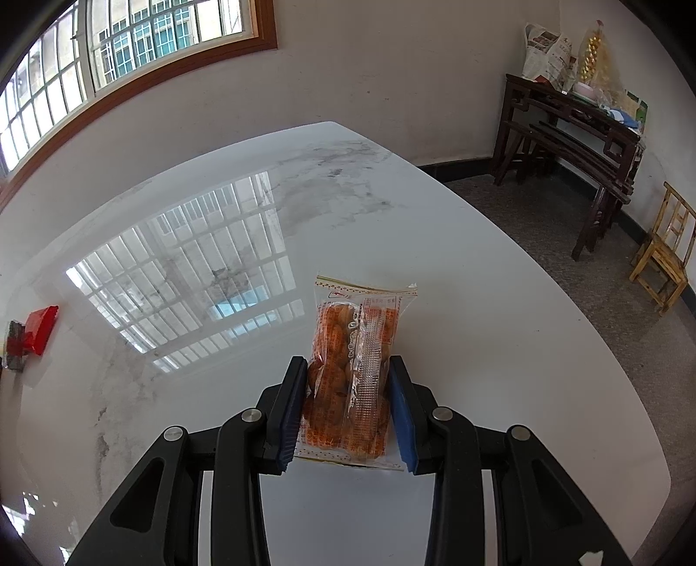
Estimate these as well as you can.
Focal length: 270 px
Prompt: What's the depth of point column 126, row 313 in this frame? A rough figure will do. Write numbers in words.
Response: One hundred sixty-two millimetres

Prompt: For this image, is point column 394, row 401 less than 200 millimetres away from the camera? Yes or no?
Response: Yes

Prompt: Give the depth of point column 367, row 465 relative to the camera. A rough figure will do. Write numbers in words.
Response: Ninety-nine millimetres

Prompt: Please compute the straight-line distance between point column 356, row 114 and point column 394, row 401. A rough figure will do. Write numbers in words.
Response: One thousand two hundred thirty-three millimetres

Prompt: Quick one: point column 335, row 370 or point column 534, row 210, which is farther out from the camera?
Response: Point column 534, row 210

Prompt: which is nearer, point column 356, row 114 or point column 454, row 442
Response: Point column 454, row 442

